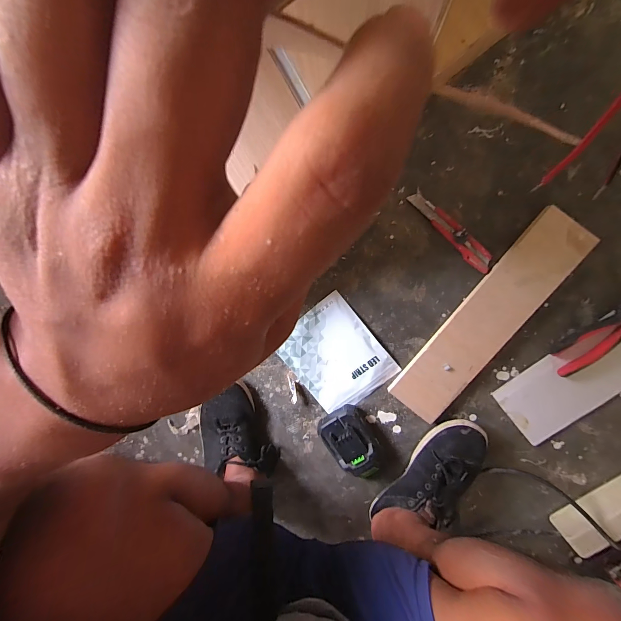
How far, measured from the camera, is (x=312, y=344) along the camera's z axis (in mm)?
565

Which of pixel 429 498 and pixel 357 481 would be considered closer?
pixel 429 498

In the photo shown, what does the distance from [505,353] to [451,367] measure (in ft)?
0.327

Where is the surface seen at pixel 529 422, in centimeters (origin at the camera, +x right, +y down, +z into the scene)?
(38.0, 19.5, 53.6)

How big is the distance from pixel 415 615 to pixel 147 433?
21.63 inches

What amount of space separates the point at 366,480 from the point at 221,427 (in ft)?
0.973

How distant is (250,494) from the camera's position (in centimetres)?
34.6

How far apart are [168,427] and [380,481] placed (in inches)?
16.86

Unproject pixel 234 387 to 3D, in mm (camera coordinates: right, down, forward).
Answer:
(-138, 141, 564)

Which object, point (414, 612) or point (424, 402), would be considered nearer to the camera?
point (414, 612)

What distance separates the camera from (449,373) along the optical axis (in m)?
0.530

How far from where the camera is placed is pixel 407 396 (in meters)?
0.551

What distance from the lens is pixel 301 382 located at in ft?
1.883

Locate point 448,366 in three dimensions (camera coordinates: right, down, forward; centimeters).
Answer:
(23.6, 9.6, 52.7)

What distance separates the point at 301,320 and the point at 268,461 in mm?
276

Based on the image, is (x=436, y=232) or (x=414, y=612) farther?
(x=436, y=232)

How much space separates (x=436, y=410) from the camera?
0.542 m

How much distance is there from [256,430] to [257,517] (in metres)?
0.236

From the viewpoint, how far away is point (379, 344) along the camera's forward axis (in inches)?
21.52

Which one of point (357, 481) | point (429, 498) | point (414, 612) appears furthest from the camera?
point (357, 481)

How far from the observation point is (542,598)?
23.2cm

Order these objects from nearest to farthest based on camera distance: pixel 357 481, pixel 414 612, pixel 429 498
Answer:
pixel 414 612
pixel 429 498
pixel 357 481

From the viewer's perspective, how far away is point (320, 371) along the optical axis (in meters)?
0.570
